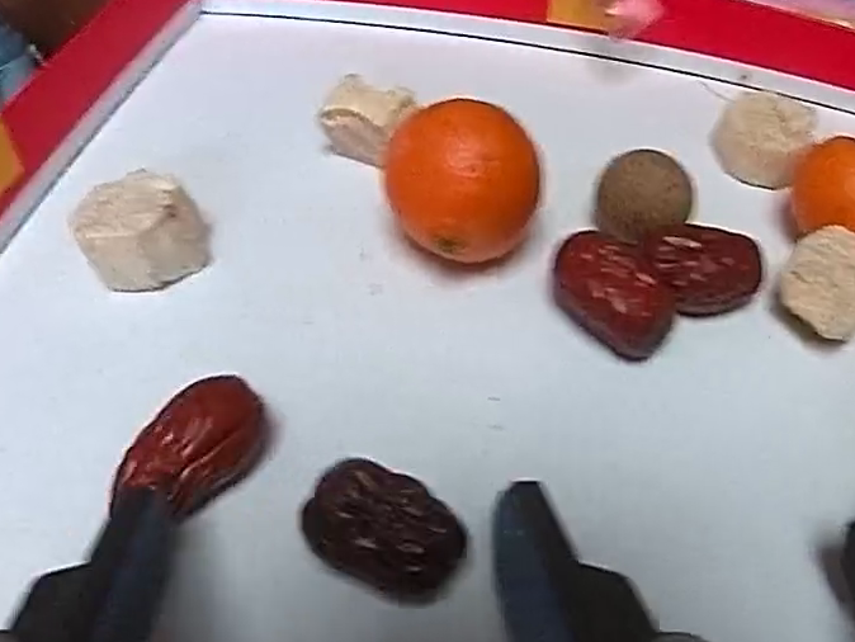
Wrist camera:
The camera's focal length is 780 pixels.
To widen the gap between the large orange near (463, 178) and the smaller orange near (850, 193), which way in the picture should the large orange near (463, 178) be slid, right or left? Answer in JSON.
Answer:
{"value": "left"}
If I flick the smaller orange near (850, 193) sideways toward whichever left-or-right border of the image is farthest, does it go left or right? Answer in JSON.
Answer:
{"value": "left"}
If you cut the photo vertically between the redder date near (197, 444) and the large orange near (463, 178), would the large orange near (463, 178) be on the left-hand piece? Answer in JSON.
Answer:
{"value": "no"}
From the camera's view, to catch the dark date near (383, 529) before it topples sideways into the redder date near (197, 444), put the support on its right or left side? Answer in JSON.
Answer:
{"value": "left"}
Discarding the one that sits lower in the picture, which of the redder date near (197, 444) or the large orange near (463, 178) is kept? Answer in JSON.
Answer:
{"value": "the large orange"}
